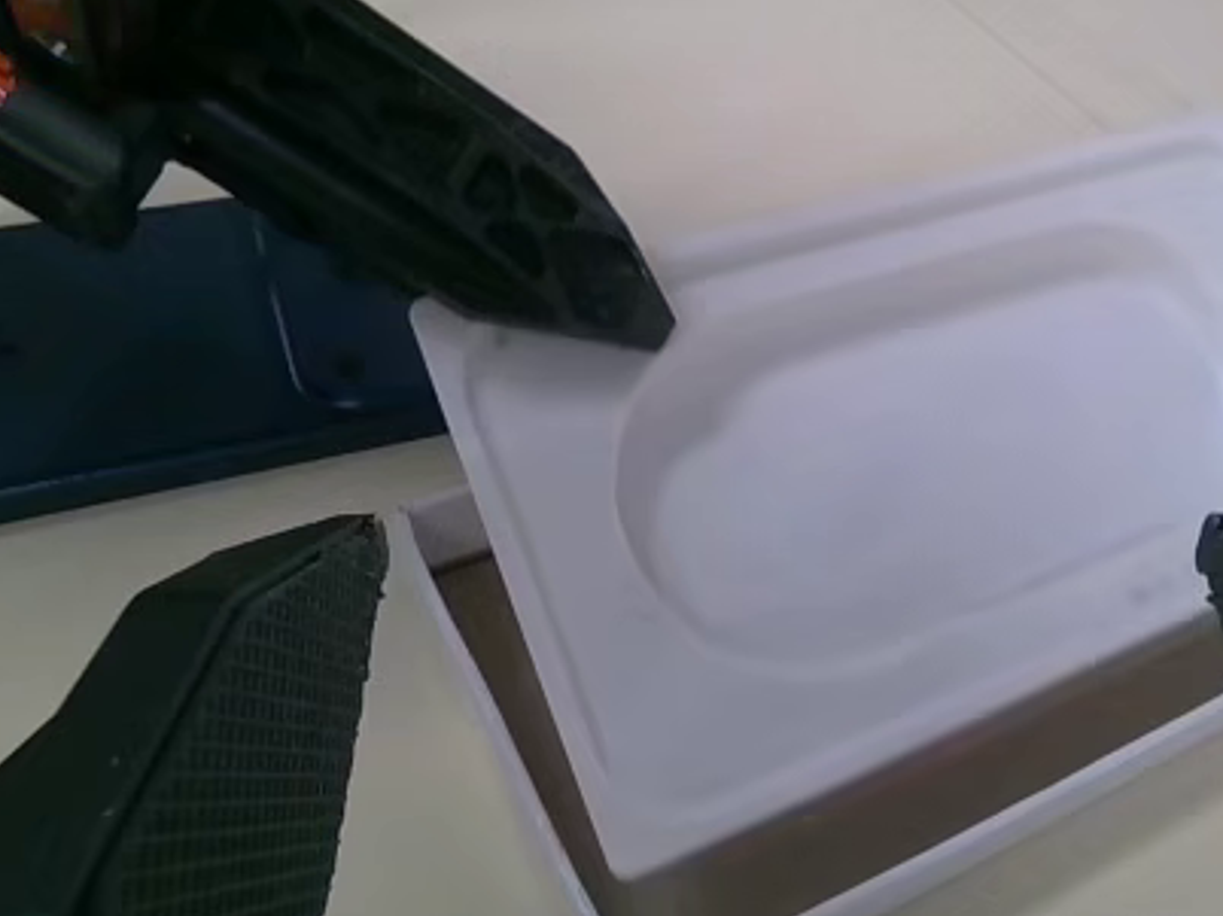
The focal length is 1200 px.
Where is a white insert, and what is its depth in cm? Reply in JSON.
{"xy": [1075, 354], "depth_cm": 20.5}
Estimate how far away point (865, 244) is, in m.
0.19
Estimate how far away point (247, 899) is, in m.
0.07
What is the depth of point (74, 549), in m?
0.21
